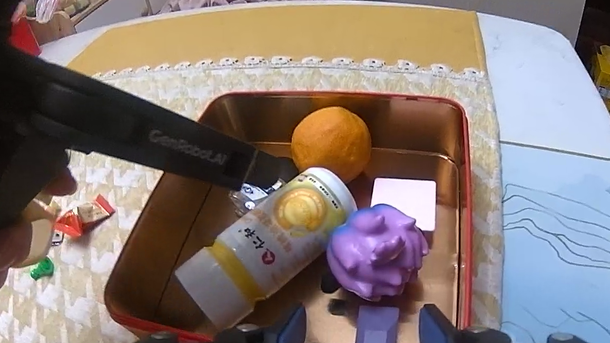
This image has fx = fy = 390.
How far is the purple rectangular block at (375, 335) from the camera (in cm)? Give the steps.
Actual size ≈ 2.1 cm
Endpoints: (356, 334), (396, 338)
Size in pixels = √((396 - 356)² + (338 - 334)²) = 40 px
Depth = focal length × actual size / size in pixels = 390 × 2.1 / 40 = 20.5 cm
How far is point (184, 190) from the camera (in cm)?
24.9
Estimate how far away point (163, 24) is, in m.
0.543
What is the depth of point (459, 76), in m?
0.374
